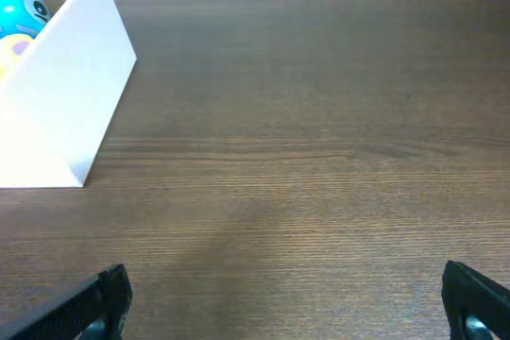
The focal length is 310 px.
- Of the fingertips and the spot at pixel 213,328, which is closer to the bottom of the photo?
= the spot at pixel 213,328
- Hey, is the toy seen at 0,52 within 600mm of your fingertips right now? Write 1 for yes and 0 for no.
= 1
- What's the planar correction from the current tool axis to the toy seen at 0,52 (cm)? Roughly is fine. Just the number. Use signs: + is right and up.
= -20, 6
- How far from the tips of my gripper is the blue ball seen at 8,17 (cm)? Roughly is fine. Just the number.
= 35
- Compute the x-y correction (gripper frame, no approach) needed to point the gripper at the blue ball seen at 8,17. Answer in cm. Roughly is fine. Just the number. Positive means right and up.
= -25, 8
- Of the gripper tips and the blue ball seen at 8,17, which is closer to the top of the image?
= the blue ball seen at 8,17
